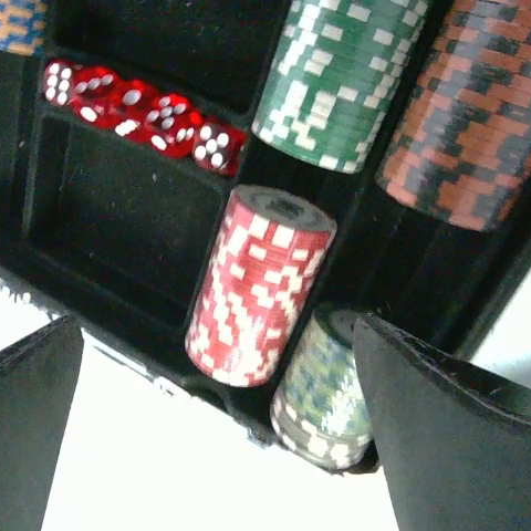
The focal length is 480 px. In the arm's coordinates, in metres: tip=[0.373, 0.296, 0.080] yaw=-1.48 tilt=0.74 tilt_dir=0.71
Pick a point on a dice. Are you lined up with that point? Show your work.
Dice: at (218, 141)
Spot straight below the gripper: (245, 299)
Gap right in the picture ~ -0.019 m
Gap up in the picture ~ 0.053 m
Picture right, in the arm's axes = (cos(yaw), sin(yaw)) = (cos(-1.48), sin(-1.48)) = (0.091, -0.996)
Picture up, in the arm's axes = (-sin(yaw), cos(yaw)) = (0.996, 0.091)
Move = gap right * picture right + gap up * picture up = -0.019 * (0.091, -0.996) + 0.053 * (0.996, 0.091) = (0.051, 0.024) m
Goal = tip + move = (0.373, 0.296) + (0.051, 0.024) = (0.424, 0.320) m
Distance to move = sqrt(0.051**2 + 0.024**2) = 0.056 m
Lined up (within 0.02 m)? 0.056 >= 0.02, so no
